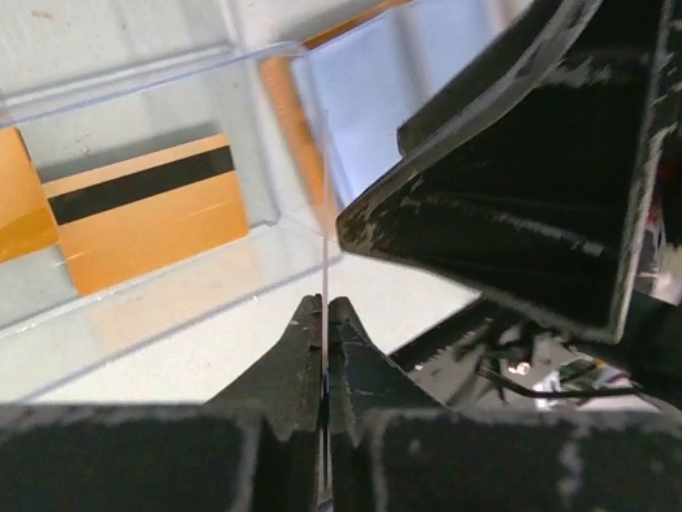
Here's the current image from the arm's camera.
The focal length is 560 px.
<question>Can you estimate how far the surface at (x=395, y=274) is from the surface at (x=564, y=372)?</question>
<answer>approx. 22.5 cm</answer>
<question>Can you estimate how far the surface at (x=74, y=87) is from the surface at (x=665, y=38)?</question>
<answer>approx. 21.4 cm</answer>
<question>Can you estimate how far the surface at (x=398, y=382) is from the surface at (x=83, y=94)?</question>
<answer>approx. 20.3 cm</answer>
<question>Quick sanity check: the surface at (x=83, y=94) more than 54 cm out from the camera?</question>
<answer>nope</answer>
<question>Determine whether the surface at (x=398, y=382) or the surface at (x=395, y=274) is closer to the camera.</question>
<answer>the surface at (x=398, y=382)</answer>
